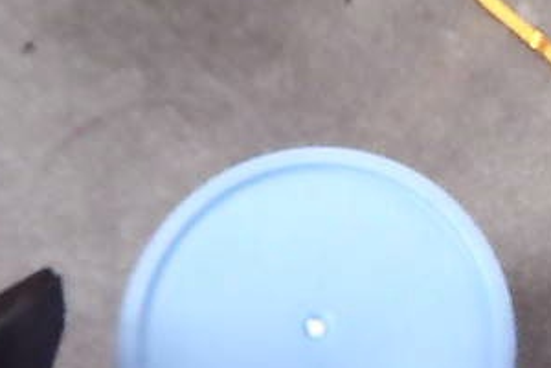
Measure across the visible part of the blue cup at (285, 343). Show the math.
True size ≈ 5.6 cm
Edge pixels: (118, 343), (515, 343)
Size in the image = 515 - 118 = 397 px
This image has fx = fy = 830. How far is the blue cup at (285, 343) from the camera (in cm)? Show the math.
Distance = focal length · true size / size in the image = 830 · 5.6 / 397 = 11.7 cm
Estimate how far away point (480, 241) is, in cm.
12.2
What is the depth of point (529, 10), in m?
0.31
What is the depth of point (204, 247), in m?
0.12
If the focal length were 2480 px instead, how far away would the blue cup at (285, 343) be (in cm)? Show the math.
Distance = focal length · true size / size in the image = 2480 · 5.6 / 397 = 35.0 cm
